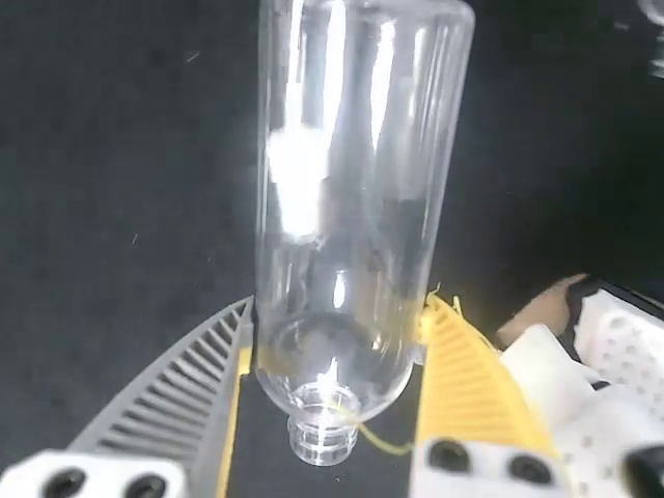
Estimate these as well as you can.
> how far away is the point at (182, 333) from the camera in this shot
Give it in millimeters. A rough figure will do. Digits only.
225
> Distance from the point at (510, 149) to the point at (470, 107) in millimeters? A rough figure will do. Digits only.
24
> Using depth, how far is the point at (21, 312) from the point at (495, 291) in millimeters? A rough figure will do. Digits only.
219
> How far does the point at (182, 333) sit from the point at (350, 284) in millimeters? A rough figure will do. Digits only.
138
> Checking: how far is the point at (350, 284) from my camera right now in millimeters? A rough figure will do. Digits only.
112
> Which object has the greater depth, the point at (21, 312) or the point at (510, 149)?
point at (21, 312)
